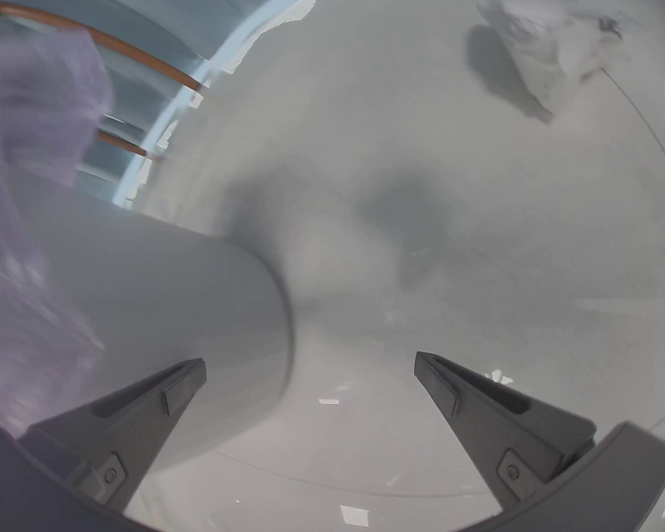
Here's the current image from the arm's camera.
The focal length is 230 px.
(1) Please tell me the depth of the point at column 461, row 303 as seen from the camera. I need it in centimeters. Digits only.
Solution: 12.4
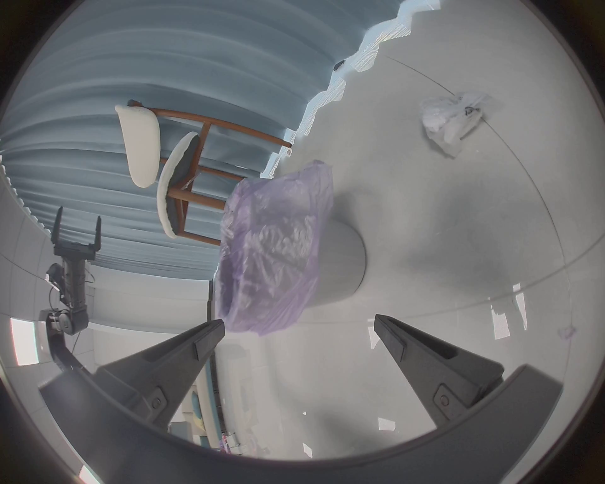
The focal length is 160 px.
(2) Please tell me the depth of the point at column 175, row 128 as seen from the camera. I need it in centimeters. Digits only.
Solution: 57.0
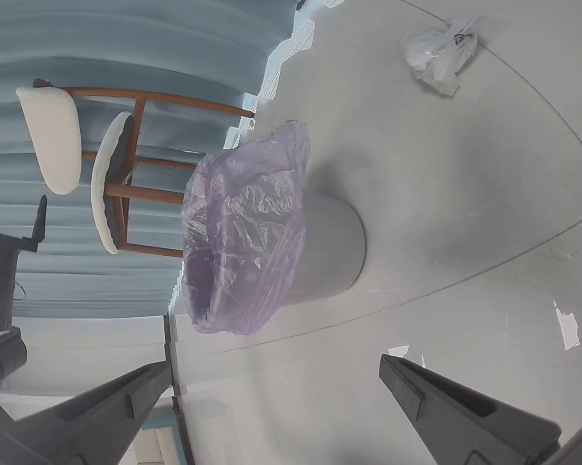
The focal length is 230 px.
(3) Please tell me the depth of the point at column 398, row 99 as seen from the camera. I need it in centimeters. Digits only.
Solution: 32.1
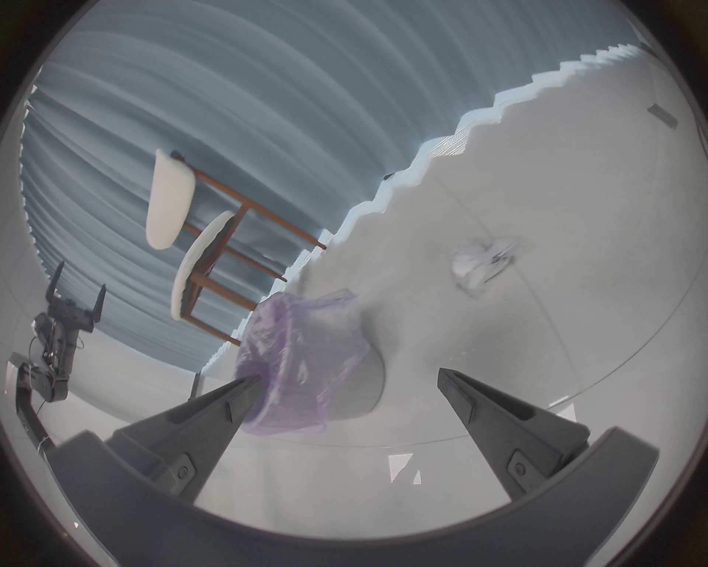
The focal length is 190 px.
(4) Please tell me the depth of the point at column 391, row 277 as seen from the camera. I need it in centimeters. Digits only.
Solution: 49.0
